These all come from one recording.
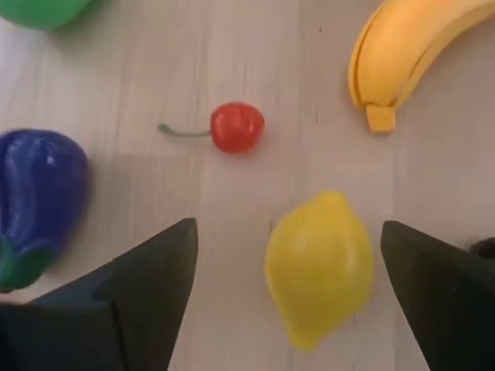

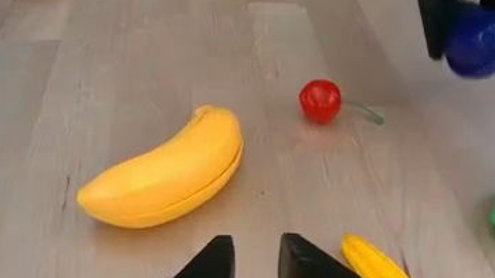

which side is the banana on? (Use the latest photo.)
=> left
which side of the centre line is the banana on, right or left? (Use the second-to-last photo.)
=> right
